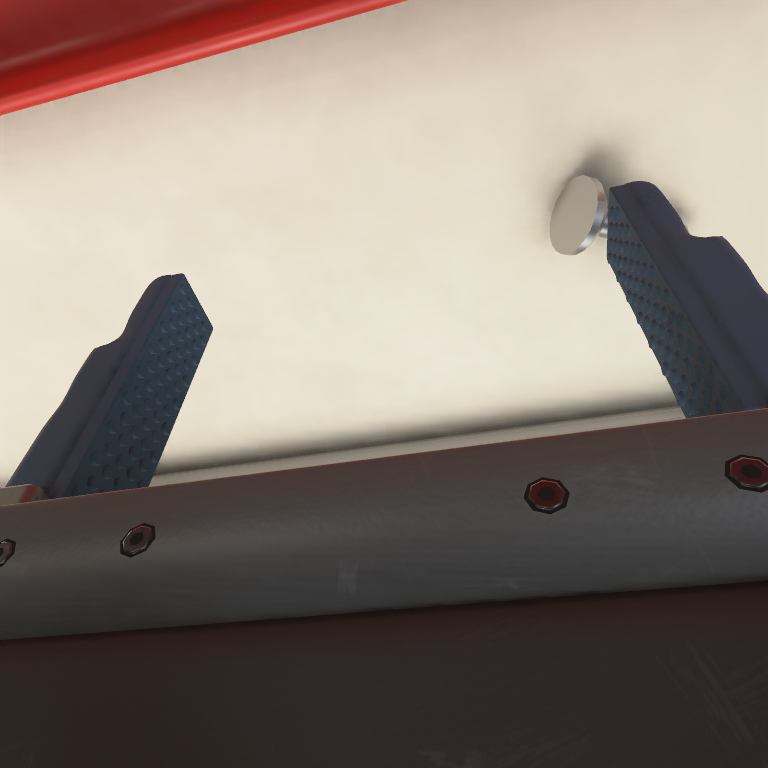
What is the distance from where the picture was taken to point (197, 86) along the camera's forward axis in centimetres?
24.8

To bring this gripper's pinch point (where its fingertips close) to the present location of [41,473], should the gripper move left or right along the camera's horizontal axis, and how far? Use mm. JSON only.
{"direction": "left", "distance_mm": 65}

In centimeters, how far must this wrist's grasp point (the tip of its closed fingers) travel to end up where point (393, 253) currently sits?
15.5

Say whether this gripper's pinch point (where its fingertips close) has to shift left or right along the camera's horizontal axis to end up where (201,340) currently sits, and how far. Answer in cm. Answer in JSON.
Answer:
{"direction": "left", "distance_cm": 5.3}

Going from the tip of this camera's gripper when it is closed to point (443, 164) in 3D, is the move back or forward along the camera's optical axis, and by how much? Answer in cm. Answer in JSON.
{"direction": "forward", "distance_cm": 11.7}

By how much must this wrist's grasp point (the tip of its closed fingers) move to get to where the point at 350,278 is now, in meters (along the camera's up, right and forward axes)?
(0.026, -0.020, 0.161)

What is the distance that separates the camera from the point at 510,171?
26.9 cm

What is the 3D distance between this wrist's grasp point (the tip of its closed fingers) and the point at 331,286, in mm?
170

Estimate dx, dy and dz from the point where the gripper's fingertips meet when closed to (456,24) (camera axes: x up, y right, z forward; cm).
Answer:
(11.4, 2.8, 7.8)

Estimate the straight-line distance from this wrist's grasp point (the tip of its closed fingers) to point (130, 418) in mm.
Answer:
75

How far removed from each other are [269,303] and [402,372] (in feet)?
0.30

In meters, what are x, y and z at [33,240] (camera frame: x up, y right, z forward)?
(0.077, -0.187, 0.302)

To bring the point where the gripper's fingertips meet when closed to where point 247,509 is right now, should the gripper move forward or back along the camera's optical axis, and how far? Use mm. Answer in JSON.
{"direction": "back", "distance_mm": 80}

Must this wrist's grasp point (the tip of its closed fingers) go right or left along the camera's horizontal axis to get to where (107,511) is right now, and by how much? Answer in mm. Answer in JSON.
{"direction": "left", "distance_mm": 39}

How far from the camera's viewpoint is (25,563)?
0.07 metres

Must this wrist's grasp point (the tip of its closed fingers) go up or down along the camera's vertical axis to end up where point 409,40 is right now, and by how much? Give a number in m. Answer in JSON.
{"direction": "up", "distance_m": 0.110}

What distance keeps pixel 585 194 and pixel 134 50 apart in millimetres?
190

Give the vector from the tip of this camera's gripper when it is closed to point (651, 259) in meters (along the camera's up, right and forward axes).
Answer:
(-0.007, 0.051, -0.040)

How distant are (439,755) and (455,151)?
0.26m

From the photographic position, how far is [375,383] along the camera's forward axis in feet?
1.20
